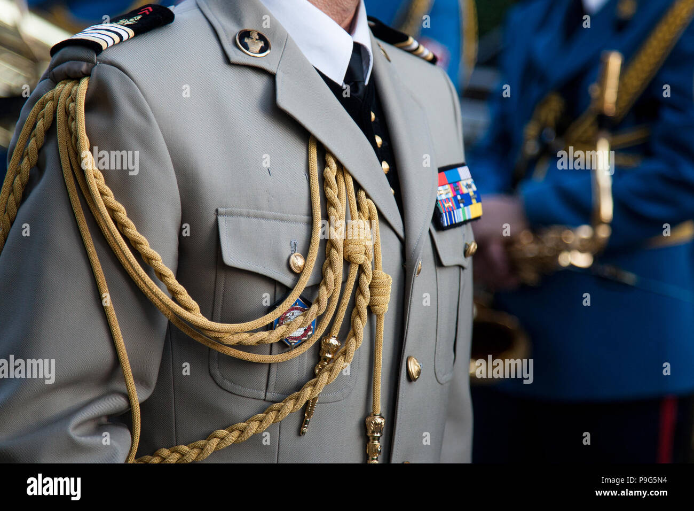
What's farther from the viewpoint: the uniform lapel near (409, 151) or the brass instrument near (556, 238)?
A. the uniform lapel B. the brass instrument
B
If you measured the breast pocket near (258, 295) with a tape, what would you get along its longest side?
A. 3.9 in B. 5.8 in C. 8.6 in
B
What distance separates the uniform lapel near (409, 151) from the brass instrument near (556, 238)?
A. 31.9 in B. 5.8 in C. 18.0 in D. 10.2 in
C
Measure the gold metal aiguillette tip near (322, 363) to the breast pocket near (258, 295), straight line.
A. 12.4 in B. 6.1 in C. 2.9 in D. 25.5 in
C
